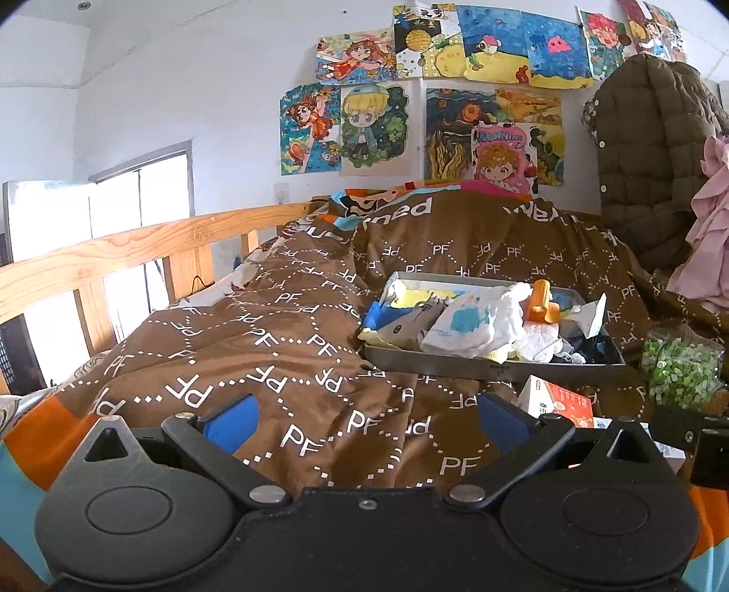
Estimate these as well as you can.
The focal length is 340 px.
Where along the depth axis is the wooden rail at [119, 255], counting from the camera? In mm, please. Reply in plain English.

In camera coordinates, the wooden rail at [119, 255] has a depth of 374 mm.

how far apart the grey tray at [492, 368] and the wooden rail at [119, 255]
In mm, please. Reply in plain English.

The distance from the grey tray at [492, 368] to the wooden rail at [119, 255] is 515 mm.

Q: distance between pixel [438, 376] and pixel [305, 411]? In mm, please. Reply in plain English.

The distance of pixel [438, 376] from pixel [305, 411] is about 185 mm.

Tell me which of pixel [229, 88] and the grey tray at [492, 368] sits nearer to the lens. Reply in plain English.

Weighing pixel [229, 88] against the grey tray at [492, 368] for camera distance, the nearer is the grey tray at [492, 368].

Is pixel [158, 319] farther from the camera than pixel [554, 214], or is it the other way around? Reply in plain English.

Of pixel [158, 319] and pixel [554, 214], the more distant from the viewpoint is pixel [554, 214].

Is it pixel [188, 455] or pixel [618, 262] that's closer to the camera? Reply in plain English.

Of pixel [188, 455] and pixel [618, 262], the one in front from the camera's view is pixel [188, 455].

